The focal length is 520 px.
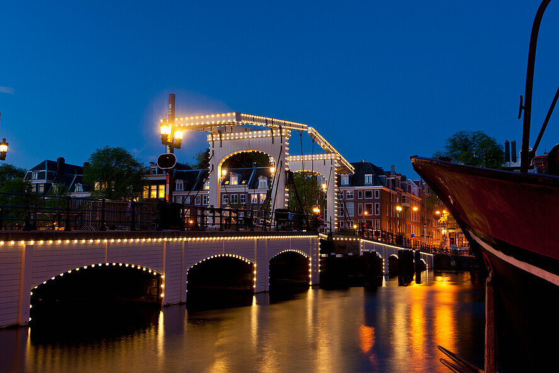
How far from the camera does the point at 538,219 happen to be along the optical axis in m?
3.51

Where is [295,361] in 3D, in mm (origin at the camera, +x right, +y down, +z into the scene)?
(278, 3007, 9034)

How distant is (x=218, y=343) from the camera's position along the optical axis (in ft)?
35.3

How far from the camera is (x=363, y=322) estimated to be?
1370 centimetres

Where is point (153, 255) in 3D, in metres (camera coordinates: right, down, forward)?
(-3.62, 1.97, 15.28)

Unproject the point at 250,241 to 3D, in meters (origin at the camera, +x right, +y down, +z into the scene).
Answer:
(-1.12, 2.12, 20.23)

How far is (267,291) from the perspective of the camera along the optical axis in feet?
72.0

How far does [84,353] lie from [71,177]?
2527 inches

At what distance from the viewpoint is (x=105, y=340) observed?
11098 mm

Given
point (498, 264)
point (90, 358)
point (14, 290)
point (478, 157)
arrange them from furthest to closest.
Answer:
point (478, 157) → point (14, 290) → point (90, 358) → point (498, 264)

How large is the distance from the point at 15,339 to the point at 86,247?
2.98 m

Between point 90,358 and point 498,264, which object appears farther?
point 90,358

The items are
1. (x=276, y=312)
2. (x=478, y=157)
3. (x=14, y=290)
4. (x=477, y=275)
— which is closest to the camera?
(x=14, y=290)

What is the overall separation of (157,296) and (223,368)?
8.29m

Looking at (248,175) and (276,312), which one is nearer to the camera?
(276,312)

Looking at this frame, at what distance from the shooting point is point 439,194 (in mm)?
5287

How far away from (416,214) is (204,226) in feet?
206

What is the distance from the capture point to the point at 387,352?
9.82m

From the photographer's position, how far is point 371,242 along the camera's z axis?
1303 inches

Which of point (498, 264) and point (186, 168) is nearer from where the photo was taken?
point (498, 264)

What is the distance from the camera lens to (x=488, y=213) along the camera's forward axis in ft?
13.3

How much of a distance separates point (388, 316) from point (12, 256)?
976cm

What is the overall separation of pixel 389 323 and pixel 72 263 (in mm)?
7997
